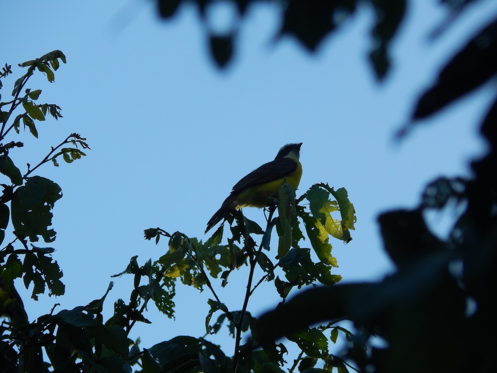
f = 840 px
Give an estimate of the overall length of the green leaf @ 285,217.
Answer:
10 centimetres.
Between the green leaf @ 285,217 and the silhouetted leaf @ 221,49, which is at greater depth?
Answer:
The green leaf.
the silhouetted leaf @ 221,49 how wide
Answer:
2 centimetres.
